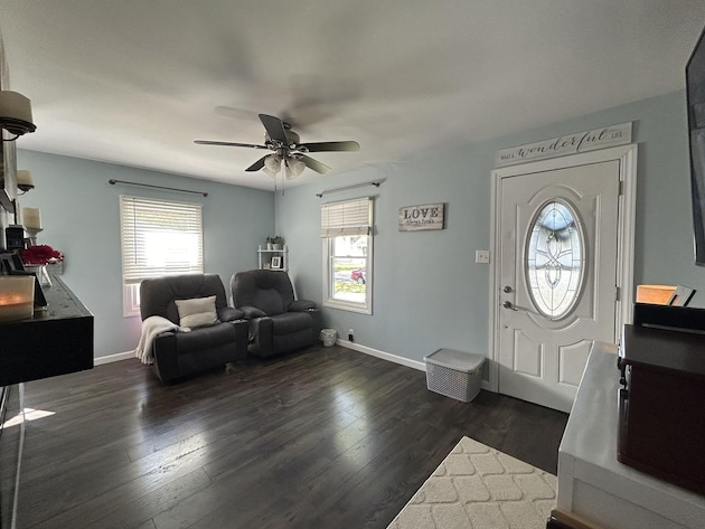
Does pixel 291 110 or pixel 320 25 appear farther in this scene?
pixel 291 110

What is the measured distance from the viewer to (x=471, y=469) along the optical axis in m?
1.86

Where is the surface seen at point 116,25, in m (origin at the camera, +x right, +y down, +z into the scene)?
(-1.14, -1.16, 1.43)

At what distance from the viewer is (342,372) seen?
334 cm

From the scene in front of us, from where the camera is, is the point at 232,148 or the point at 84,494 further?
the point at 232,148

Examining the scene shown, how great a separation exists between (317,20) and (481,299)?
2611mm

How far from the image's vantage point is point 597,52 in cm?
160

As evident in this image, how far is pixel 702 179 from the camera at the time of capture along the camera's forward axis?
102cm

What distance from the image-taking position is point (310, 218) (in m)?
4.67

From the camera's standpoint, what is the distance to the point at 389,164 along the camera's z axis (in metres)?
3.63

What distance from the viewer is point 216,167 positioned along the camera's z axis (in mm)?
3751

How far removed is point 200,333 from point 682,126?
173 inches

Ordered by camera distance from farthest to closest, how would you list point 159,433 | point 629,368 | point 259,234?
point 259,234, point 159,433, point 629,368

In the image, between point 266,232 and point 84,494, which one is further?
point 266,232

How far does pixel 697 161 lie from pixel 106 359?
16.9ft

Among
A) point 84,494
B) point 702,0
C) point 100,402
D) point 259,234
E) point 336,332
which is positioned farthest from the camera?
point 259,234

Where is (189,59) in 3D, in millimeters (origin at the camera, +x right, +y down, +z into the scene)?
(-924, -1162, 1671)

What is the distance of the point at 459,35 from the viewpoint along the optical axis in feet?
4.85

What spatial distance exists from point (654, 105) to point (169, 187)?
16.6 ft

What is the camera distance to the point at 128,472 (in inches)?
71.3

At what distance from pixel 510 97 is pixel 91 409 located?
13.7ft

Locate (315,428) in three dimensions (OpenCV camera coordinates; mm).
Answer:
(-294, 1285, 2281)

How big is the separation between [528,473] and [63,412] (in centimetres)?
359
